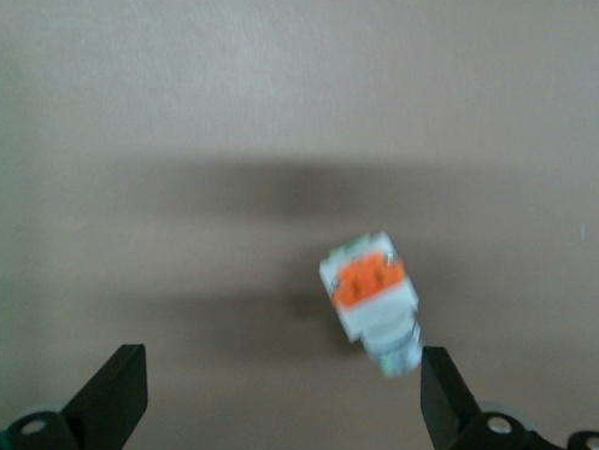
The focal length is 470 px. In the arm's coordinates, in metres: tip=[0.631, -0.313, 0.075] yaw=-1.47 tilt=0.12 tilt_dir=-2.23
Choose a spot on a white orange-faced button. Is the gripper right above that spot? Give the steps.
White orange-faced button: at (375, 290)
Going straight down, the gripper lands at: (281, 270)
Offset right in the image ~ 0.045 m
Offset up in the image ~ -0.002 m
Image right, in the arm's axes = (cos(yaw), sin(yaw)) = (cos(-1.47), sin(-1.47)) = (0.101, -0.995)
Image up, in the arm's axes = (-sin(yaw), cos(yaw)) = (0.995, 0.101)
Move = offset right * image right + offset up * image up = 0.045 * (0.101, -0.995) + (-0.002) * (0.995, 0.101) = (0.003, -0.045) m
Target = tip + move = (0.631, -0.313) + (0.003, -0.045) = (0.634, -0.358) m
Distance to move = sqrt(0.003**2 + (-0.045)**2) = 0.045 m
Lined up (within 0.02 m)? 0.045 >= 0.02, so no
